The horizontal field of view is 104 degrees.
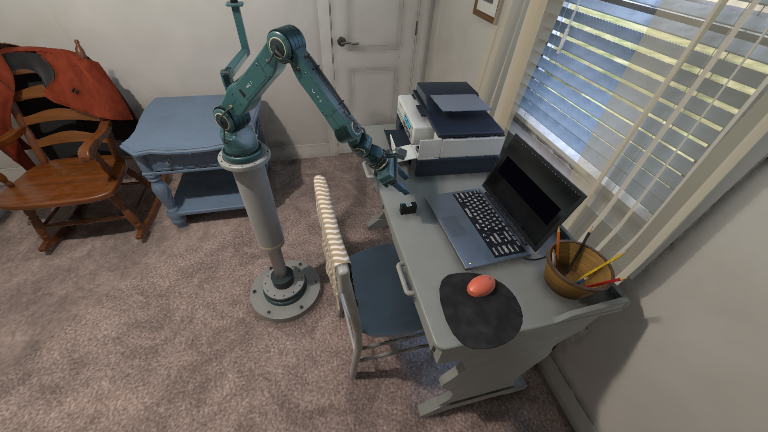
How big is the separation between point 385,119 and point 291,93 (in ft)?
2.593

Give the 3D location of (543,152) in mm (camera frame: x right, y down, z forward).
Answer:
(710, -283, 1362)

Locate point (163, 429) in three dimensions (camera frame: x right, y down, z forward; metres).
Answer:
(-0.906, 0.878, 1.257)

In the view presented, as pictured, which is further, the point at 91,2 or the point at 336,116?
the point at 91,2

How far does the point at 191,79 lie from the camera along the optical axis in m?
2.086

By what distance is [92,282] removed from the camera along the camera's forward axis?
172.2cm

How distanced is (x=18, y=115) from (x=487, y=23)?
2.588m

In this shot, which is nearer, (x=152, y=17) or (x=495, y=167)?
(x=495, y=167)

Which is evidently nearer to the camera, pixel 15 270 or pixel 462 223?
pixel 462 223

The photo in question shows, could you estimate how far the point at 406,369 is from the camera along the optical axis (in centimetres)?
147.3

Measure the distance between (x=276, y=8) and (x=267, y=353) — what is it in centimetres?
203.0

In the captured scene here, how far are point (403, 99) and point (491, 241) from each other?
2.618 feet

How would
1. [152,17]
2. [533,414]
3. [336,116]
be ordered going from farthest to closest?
[152,17] > [533,414] > [336,116]

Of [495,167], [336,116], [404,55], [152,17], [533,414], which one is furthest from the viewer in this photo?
[404,55]

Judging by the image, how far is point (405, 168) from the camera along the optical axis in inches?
53.48

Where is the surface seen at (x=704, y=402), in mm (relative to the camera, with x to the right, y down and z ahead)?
(884, 515, 844)

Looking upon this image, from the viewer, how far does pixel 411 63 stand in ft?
7.750

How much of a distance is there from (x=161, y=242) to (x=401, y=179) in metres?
1.661

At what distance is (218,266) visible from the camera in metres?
1.841

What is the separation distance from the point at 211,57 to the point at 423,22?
1.467m

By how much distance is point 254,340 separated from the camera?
1.536m

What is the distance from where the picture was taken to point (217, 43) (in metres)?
1.981

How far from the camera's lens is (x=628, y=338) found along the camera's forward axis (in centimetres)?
103.9
